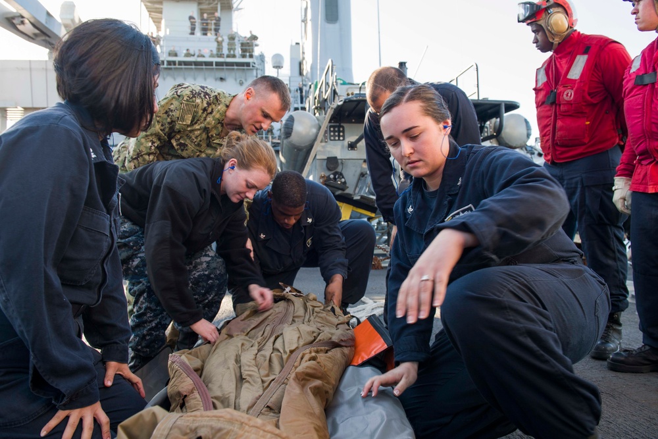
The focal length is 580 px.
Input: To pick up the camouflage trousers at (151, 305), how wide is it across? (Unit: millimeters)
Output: 423 millimeters.
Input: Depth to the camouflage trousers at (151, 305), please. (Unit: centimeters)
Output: 249.3 centimeters.
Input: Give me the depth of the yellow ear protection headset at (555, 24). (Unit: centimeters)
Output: 265.3 centimeters.
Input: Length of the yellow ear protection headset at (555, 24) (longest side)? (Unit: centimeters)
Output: 19.9 centimeters.
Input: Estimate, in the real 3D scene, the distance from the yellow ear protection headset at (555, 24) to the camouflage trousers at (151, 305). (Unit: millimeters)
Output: 2202 millimeters.
